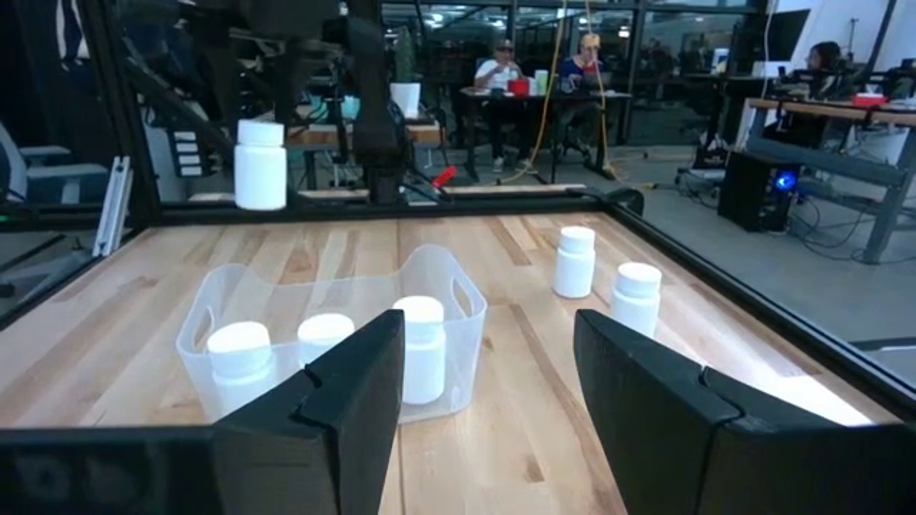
Operator: What side-to-side motion aligns the claw with the basket near (236, 299) (inches)? Roughly is fine. Format: JSON Count right as positive.
Robot: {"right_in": -8}
Operator: What's the spacing between the jaw tips and the round cap near (637, 283) (inches)? Roughly is fine. Format: JSON
Robot: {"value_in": 13}
Operator: Looking at this frame, should the TCP go left to align with the bottle near (574, 276)? Format: JSON
Robot: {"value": false}
Operator: find the forward offset of the basket near (236, 299) from the fingertips along the gripper's pointing direction
Measure in inches. Roughly is fine. Format: JSON
Robot: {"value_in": 11}
